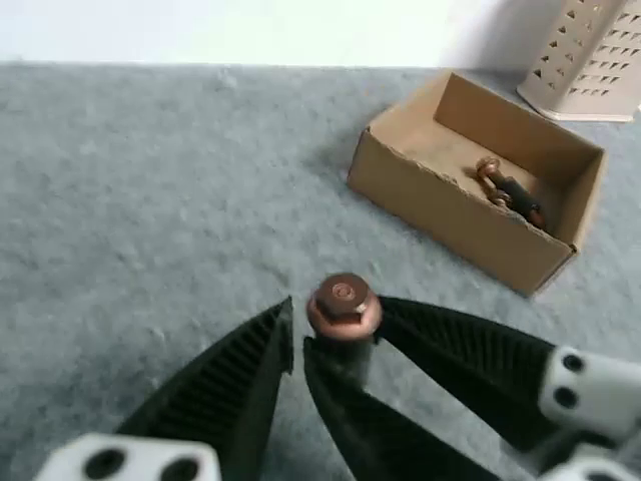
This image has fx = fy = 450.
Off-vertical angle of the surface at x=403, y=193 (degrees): 3
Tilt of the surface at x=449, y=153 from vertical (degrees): 89
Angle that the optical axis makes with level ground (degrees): 45
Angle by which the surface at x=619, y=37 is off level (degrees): 88
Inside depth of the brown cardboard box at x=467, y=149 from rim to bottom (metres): 0.047
